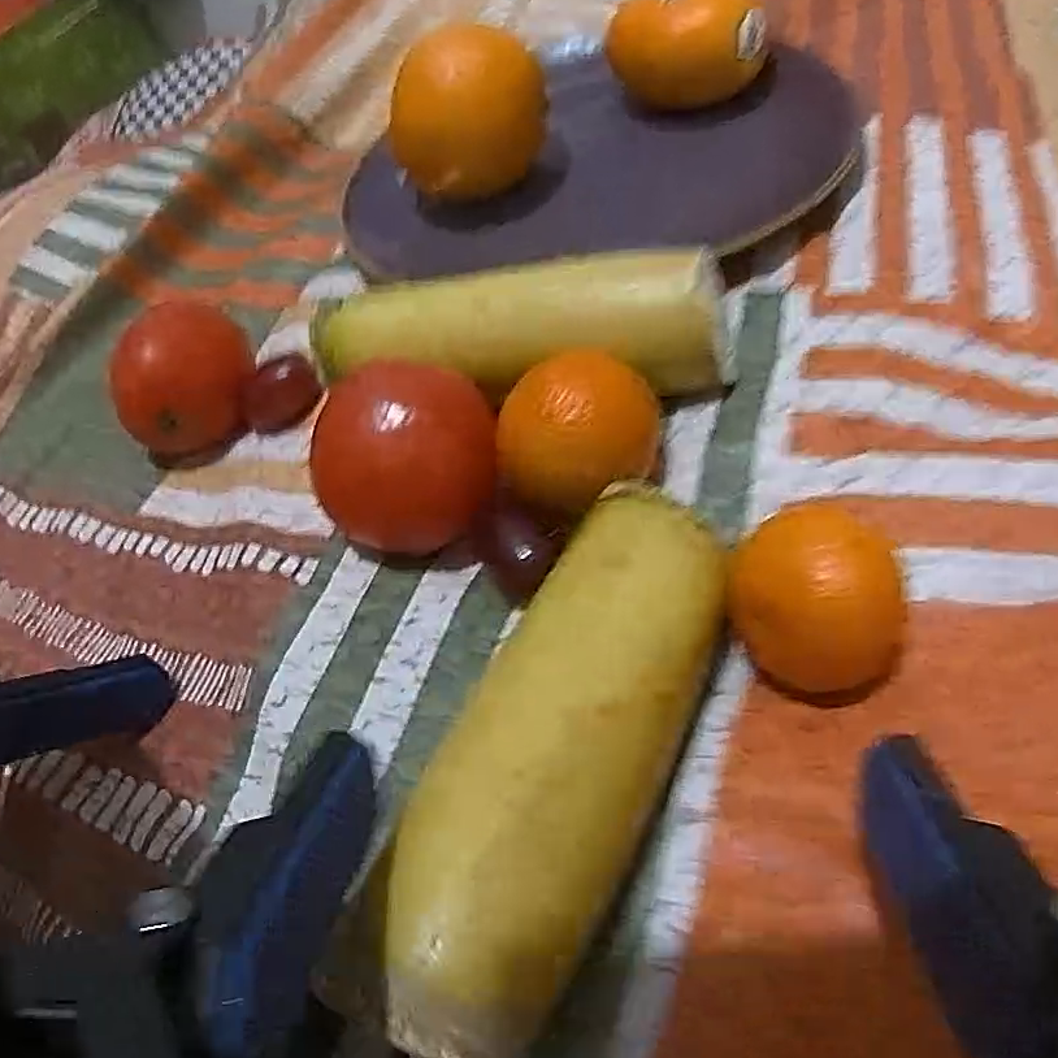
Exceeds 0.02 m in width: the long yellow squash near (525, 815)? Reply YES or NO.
YES

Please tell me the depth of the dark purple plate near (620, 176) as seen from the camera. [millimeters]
roughly 266 mm

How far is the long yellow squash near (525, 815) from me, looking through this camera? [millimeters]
roughly 112 mm

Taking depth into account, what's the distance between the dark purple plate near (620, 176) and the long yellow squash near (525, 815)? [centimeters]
roughly 23 cm

